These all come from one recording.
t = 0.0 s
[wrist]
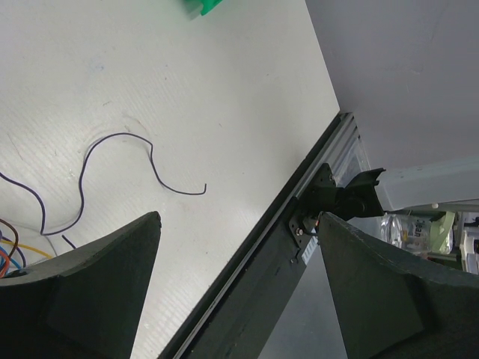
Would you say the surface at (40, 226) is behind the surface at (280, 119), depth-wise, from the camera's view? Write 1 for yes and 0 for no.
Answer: 0
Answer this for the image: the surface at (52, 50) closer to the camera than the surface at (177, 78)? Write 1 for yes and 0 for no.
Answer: 1
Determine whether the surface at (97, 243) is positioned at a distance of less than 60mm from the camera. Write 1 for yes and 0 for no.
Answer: 0
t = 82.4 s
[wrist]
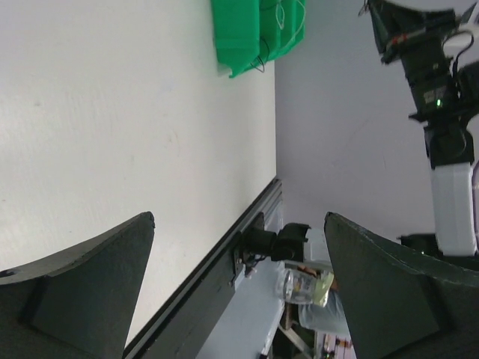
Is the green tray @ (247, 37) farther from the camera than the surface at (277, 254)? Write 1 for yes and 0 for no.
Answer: 0
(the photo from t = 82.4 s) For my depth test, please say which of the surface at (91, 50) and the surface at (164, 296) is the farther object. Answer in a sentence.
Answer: Measured from the camera, the farther of the surface at (91, 50) and the surface at (164, 296) is the surface at (164, 296).
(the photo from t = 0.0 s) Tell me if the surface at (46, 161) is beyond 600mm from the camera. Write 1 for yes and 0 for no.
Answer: 0
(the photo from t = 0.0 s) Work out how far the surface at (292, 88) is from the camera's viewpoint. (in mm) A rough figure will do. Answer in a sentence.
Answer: The distance from the camera to the surface at (292, 88) is 564mm.
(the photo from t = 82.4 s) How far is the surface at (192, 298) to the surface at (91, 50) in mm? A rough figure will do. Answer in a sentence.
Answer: The Euclidean distance from the surface at (192, 298) to the surface at (91, 50) measures 402mm.
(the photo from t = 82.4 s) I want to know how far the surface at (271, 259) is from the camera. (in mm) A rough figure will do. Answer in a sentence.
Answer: The picture puts the surface at (271, 259) at a depth of 690mm.
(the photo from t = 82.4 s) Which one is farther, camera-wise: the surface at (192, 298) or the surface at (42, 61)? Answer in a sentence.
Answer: In terms of distance to the camera, between the surface at (192, 298) and the surface at (42, 61) the larger belongs to the surface at (192, 298).
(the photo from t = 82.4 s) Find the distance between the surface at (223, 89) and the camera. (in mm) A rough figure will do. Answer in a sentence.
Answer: The scene depth at the surface at (223, 89) is 543mm.
